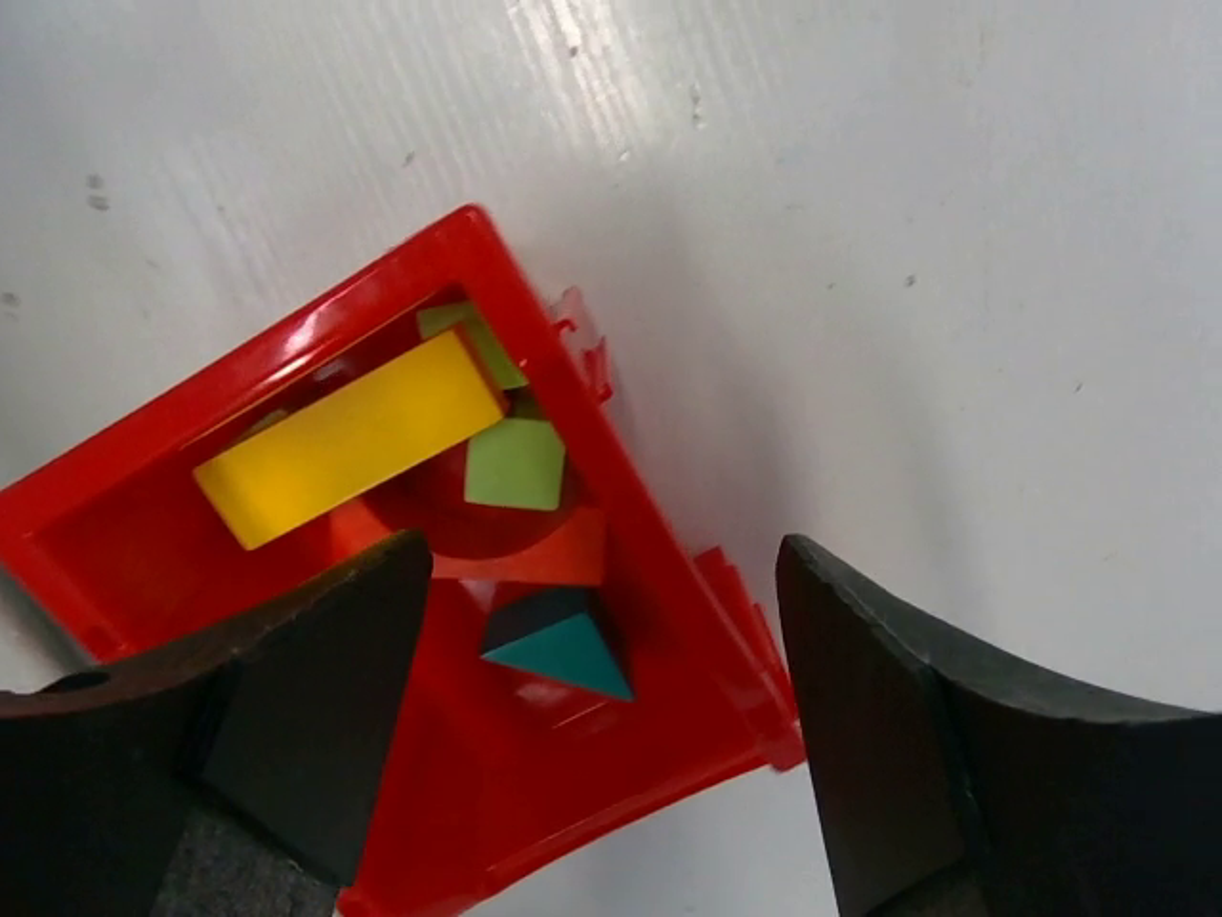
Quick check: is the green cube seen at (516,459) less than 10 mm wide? No.
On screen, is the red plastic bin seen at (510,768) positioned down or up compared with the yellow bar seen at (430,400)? Down.
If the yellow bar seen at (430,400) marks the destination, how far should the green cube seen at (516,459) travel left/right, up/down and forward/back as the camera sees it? Left 18 mm, up 14 mm, back 18 mm.
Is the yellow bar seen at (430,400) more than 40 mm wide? No.
